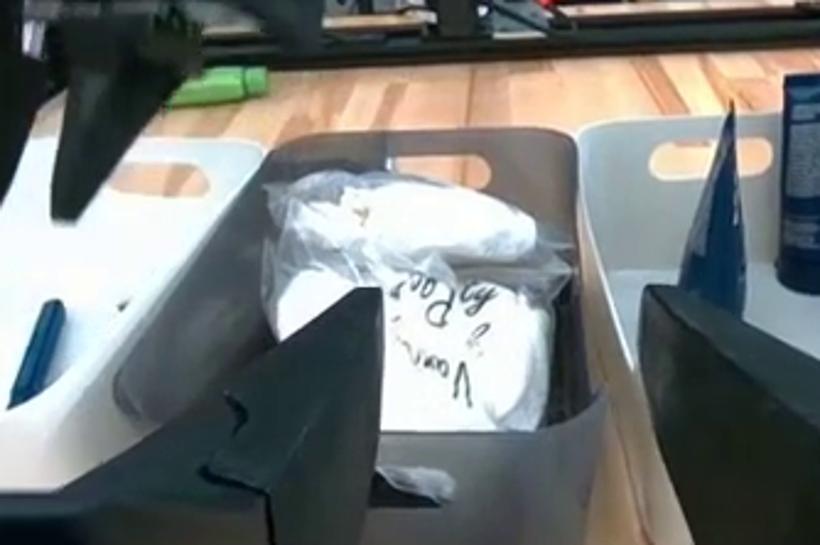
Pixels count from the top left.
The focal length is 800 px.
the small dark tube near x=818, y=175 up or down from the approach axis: down
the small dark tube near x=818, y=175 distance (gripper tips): 283 millimeters
